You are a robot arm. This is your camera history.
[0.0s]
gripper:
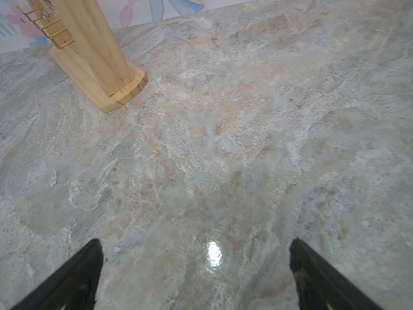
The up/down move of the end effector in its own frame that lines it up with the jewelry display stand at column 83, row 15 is 10.3 centimetres up.
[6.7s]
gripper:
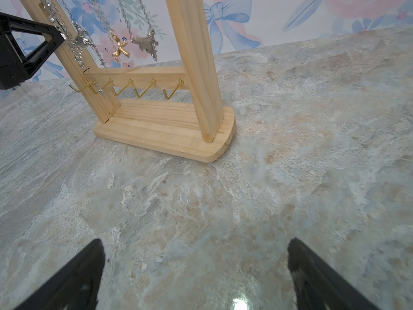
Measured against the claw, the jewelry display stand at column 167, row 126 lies left.
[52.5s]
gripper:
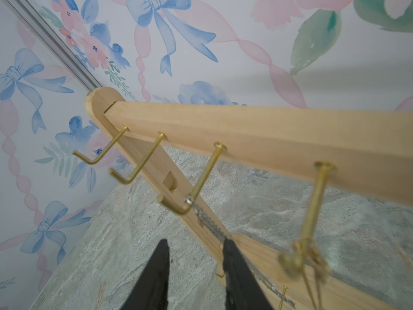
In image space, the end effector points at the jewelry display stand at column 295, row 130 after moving up.
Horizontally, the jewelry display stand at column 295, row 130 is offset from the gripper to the right.
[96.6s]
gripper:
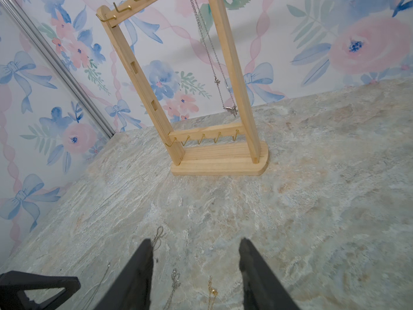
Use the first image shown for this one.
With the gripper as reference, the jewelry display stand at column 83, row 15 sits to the left.
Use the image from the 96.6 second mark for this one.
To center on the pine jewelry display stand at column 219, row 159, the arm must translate right.
